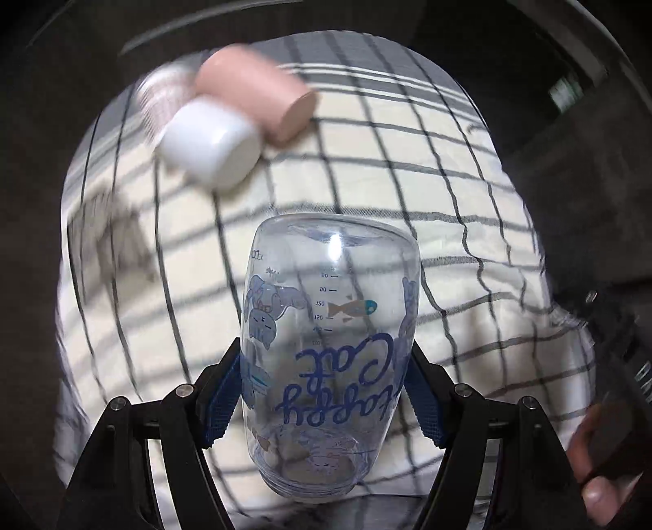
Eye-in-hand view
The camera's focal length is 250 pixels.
(1) From where this photo was taken, how far away is the checked cloth at pixel (408, 196), in cm?
Solution: 21.1 cm
(2) Determine the distance from the spot at pixel (237, 159) to the white cup at pixel (210, 141). I need it in cm.
Solution: 2.6 cm
(3) Taking the white cup at pixel (210, 141) as the closer one, how much farther is the spot at pixel (148, 196), in cm?
Solution: 4.6 cm
(4) Which of the spot at pixel (152, 240) and the pink cup at pixel (253, 92) is at the front, depth-wise?
Solution: the pink cup at pixel (253, 92)
(5) How distant is the checked cloth at pixel (408, 196) from the pink cup at pixel (253, 92), in cm?
Solution: 16.3 cm
(6) Estimate the camera's range to the spot at pixel (419, 433). I need it in cm.
Solution: 17.6 cm
